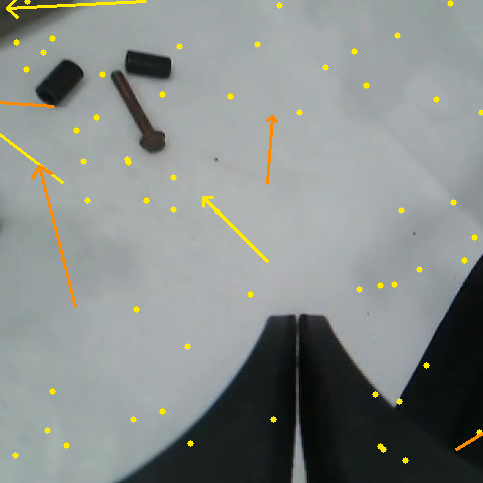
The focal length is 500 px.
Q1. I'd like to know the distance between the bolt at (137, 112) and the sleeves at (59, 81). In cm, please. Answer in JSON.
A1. {"answer_cm": 5.6}

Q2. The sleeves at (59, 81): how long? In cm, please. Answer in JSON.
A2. {"answer_cm": 3.6}

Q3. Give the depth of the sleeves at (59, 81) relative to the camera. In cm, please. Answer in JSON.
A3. {"answer_cm": 36.2}

